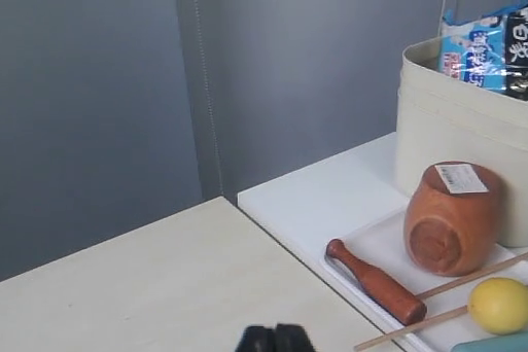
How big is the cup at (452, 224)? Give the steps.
Actual span ≈ 13.1 cm
Edges: (445, 275), (461, 161)
Span in pixels = √((461 - 445)² + (275 - 161)²) = 115 px
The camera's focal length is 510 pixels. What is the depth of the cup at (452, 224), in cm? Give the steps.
Depth = focal length · actual span / span in pixels = 510 · 13.1 / 115 = 58.1 cm
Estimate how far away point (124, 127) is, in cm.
93.6
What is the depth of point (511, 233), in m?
0.613
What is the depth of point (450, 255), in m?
0.560
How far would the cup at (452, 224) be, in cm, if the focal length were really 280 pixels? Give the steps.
Depth = focal length · actual span / span in pixels = 280 · 13.1 / 115 = 31.9 cm
